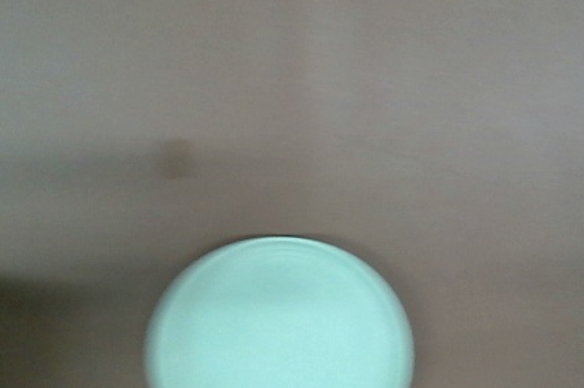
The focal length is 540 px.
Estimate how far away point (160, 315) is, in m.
0.428
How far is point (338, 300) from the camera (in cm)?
42.7
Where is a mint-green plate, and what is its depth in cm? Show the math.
Pixel: (278, 339)
Opposite edges: (146, 355), (412, 355)
Size in pixels = 412 - 146 = 266 px
Actual size ~ 21.0 cm
Depth = focal length * actual size / size in pixels = 540 * 21.0 / 266 = 42.6 cm
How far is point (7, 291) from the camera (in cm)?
41.9
